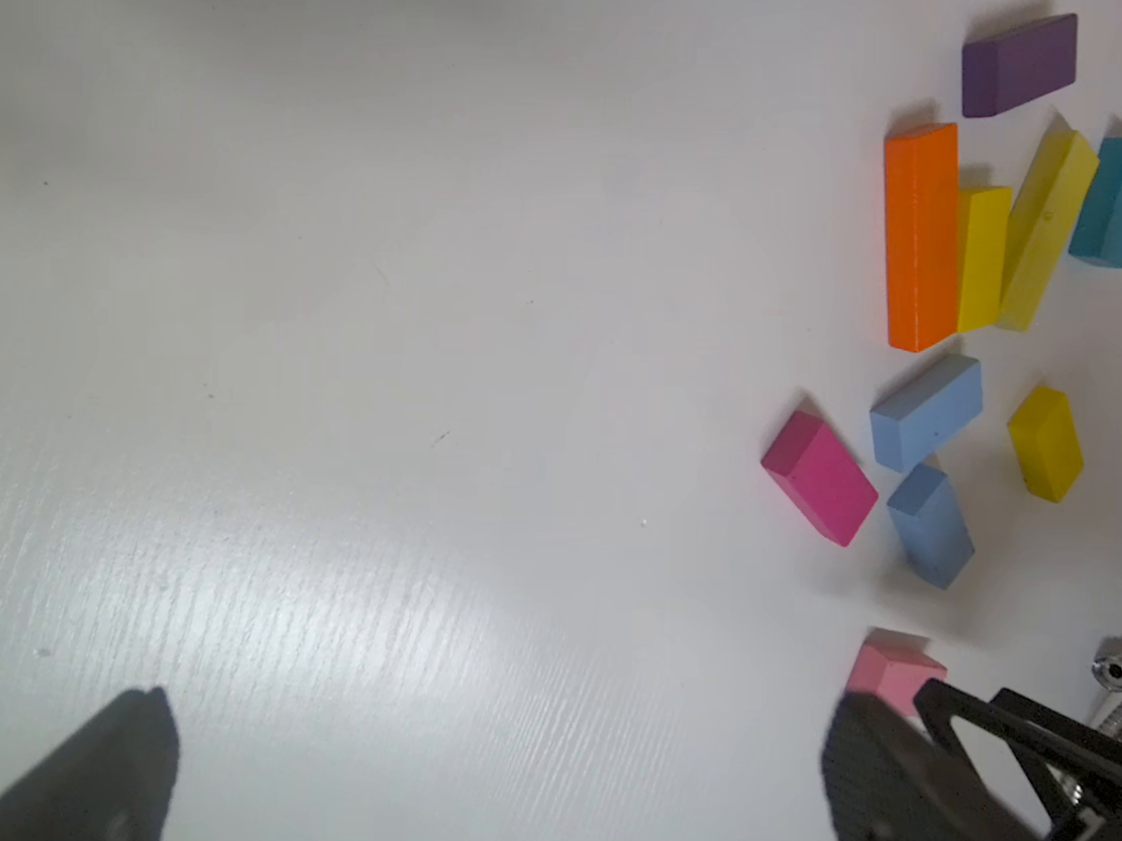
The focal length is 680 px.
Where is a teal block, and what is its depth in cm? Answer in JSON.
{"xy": [1114, 201], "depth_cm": 35.1}
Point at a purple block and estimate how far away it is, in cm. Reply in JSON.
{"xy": [1020, 66], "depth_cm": 29.4}
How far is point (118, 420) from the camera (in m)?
0.179
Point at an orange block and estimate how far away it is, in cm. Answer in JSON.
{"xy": [919, 248], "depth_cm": 28.8}
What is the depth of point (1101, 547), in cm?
45.6
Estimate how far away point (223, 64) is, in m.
0.173
